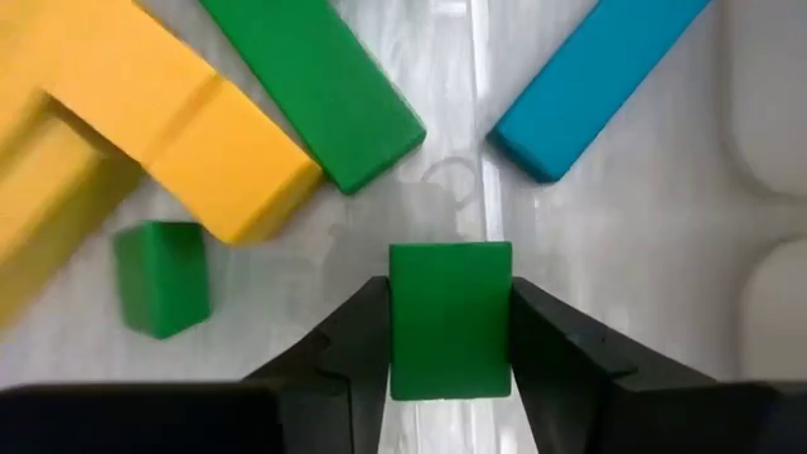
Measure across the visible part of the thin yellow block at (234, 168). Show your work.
Real size ~ 2.9 cm
Edges: (194, 212), (276, 125)
Apparent size = sqrt((276 - 194)**2 + (212 - 125)**2) = 120 px
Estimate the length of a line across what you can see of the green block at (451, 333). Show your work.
Real size ~ 3.7 cm
Edges: (450, 245), (452, 398)
Apparent size = sqrt((452 - 450)**2 + (398 - 245)**2) = 153 px
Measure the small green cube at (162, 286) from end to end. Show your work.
Real size ~ 3.0 cm
Edges: (156, 222), (168, 335)
Apparent size = sqrt((168 - 156)**2 + (335 - 222)**2) = 114 px
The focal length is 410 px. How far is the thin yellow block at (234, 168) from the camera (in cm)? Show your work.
Depth = focal length * real size / apparent size = 410 * 2.9 / 120 = 9.9 cm
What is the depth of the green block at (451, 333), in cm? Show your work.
Depth = focal length * real size / apparent size = 410 * 3.7 / 153 = 9.9 cm
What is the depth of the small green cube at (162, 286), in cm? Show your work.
Depth = focal length * real size / apparent size = 410 * 3.0 / 114 = 10.8 cm
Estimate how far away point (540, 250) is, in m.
0.130
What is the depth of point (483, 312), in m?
0.098
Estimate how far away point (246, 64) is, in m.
0.117
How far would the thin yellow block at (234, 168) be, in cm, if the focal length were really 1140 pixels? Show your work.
Depth = focal length * real size / apparent size = 1140 * 2.9 / 120 = 27.6 cm
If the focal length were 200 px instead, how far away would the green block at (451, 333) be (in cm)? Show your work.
Depth = focal length * real size / apparent size = 200 * 3.7 / 153 = 4.8 cm
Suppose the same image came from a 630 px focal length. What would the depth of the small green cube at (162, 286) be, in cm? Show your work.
Depth = focal length * real size / apparent size = 630 * 3.0 / 114 = 16.6 cm
